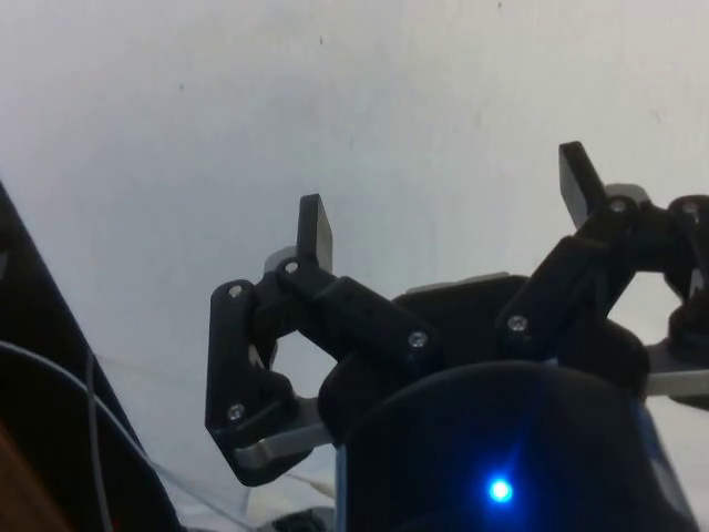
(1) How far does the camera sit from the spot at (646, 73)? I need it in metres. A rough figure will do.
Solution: 0.49 m, roughly.
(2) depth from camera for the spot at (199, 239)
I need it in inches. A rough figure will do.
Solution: Looks like 24 in.
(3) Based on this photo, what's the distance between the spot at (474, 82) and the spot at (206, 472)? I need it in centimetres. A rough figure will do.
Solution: It comes to 58 cm.
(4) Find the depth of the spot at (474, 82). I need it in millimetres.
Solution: Looks like 499 mm.
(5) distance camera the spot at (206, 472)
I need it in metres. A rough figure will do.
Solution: Its depth is about 0.84 m.
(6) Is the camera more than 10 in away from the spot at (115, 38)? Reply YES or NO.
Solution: YES
